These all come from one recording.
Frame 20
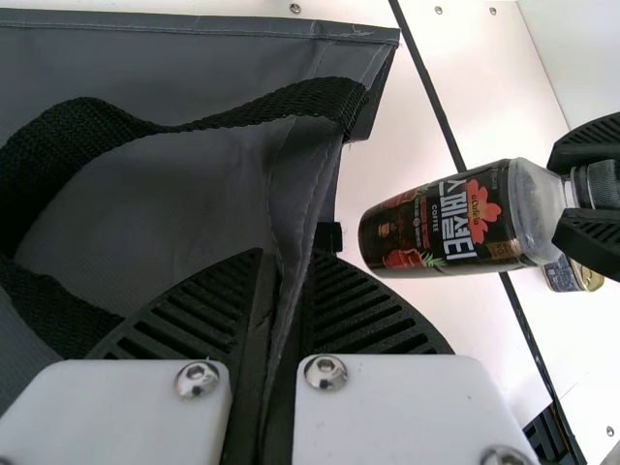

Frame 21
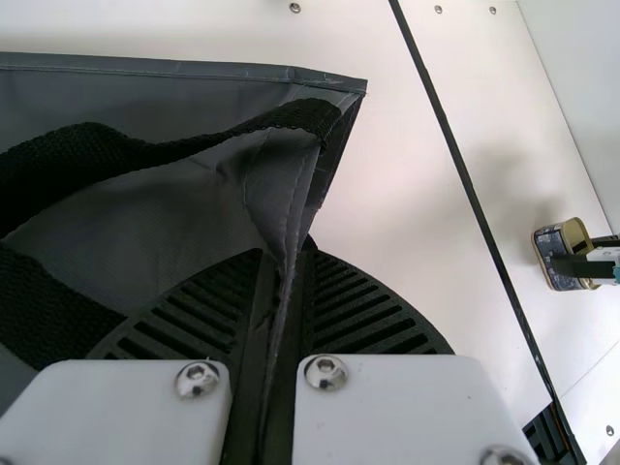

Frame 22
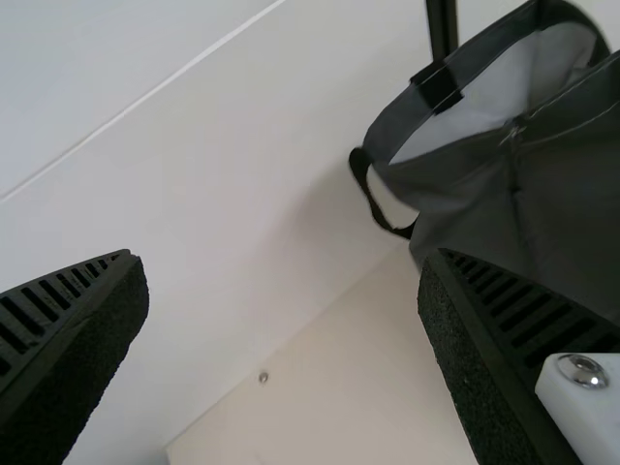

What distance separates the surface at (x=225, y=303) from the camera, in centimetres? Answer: 44.7cm
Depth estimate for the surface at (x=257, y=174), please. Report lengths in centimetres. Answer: 37.7cm
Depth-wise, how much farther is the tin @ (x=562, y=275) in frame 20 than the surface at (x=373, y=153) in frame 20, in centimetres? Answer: 7.1cm
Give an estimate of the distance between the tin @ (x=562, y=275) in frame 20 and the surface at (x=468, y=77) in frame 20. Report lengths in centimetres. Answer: 31.0cm
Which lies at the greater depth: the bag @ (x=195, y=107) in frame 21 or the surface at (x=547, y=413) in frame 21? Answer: the surface at (x=547, y=413) in frame 21
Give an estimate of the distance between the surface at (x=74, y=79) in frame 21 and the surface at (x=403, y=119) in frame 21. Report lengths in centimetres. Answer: 35.4cm
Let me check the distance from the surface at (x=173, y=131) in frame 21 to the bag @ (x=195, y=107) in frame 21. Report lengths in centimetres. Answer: 3.0cm
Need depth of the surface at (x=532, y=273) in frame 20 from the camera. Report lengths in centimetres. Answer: 52.7cm
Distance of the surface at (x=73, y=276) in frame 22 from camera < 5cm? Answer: nope
